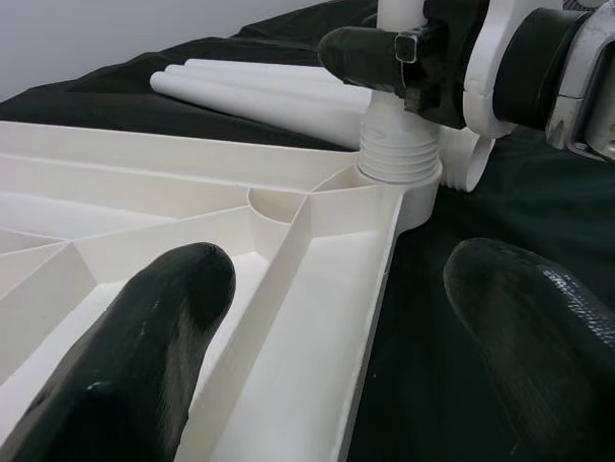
[request] What distance separates the point at column 424, row 195 from the camera? Use mm. A rough figure will do.
[reply] The point at column 424, row 195 sits about 248 millimeters away.
[request] What distance separates the point at column 442, row 384 from the camera? Use mm. A rough figure will do.
[reply] The point at column 442, row 384 sits about 174 millimeters away.
[request] What distance separates the point at column 475, row 30 from the camera? Use mm. A rough figure will do.
[reply] The point at column 475, row 30 sits about 178 millimeters away.
[request] What distance separates the point at column 37, row 334 from the camera? Use mm. A rough figure will do.
[reply] The point at column 37, row 334 sits about 199 millimeters away.
[request] What distance separates the point at column 530, row 39 from the camera? Use mm. A rough figure will do.
[reply] The point at column 530, row 39 sits about 167 millimeters away.
